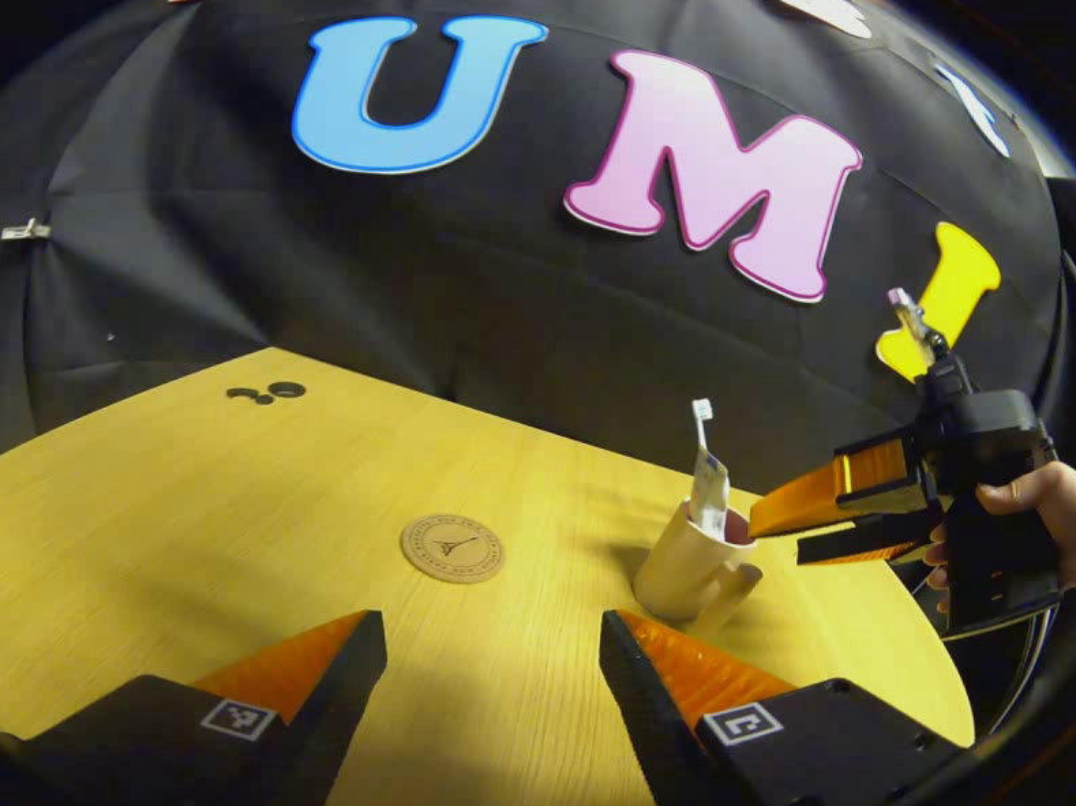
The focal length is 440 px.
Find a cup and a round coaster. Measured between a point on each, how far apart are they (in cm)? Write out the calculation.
Cup: pixel (697, 578), depth ≈ 30.8 cm
Round coaster: pixel (454, 551), depth ≈ 35.5 cm
Difference in the image plane ≈ 19.8 cm
Depth difference = 35.5 − 30.8 = 4.7 cm
Straight-line distance = √(difference in the image plane² + depth difference²) = √(19.8² + 4.7²) = 20.4 cm
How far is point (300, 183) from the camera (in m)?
0.465
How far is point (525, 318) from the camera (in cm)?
55.0
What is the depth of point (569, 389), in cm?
59.7
